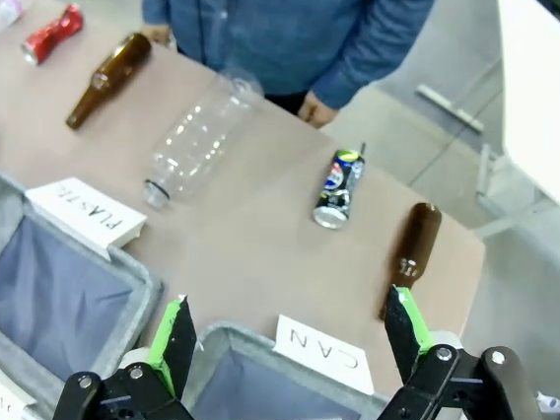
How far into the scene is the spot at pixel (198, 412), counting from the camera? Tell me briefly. I'd estimate 1.3 feet.
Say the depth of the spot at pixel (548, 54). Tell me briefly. 3.0 feet from the camera.
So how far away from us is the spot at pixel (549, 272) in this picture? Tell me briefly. The camera is 5.6 feet from the spot at pixel (549, 272).
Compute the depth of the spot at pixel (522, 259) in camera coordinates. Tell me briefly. Close to 5.5 feet.
